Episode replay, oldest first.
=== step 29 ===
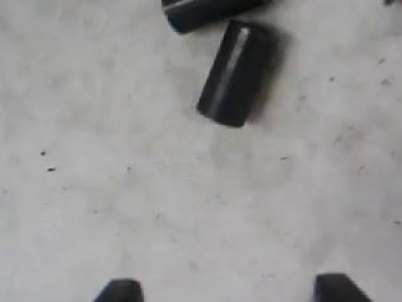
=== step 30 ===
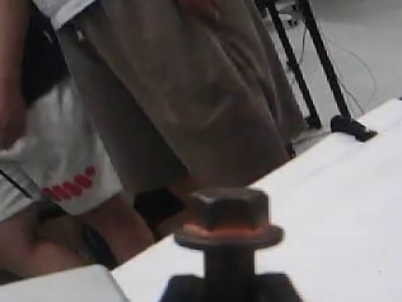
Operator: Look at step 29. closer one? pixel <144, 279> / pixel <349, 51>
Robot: pixel <349, 51>
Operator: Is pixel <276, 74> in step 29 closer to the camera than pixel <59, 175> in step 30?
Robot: Yes
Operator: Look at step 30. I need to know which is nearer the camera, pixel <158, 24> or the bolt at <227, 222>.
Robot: bolt at <227, 222>
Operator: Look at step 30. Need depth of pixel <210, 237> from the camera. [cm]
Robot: 10.7
